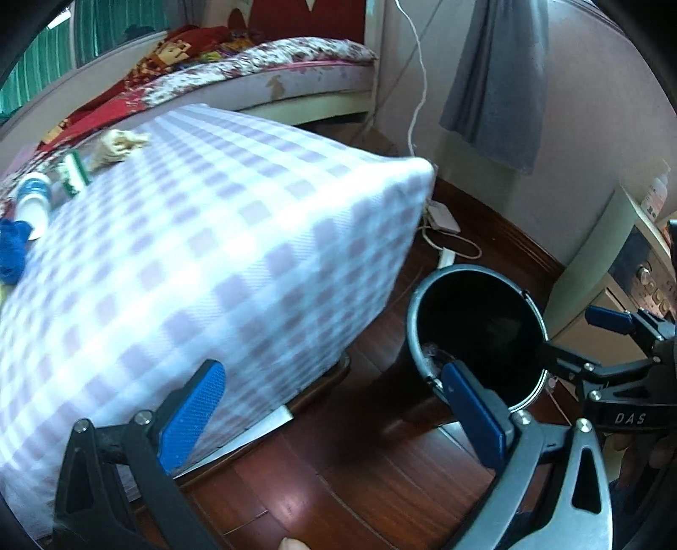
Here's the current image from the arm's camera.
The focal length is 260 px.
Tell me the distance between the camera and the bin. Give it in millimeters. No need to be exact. roughly 316 mm
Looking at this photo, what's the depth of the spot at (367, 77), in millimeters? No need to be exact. roughly 716 mm
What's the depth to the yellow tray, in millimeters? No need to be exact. not found
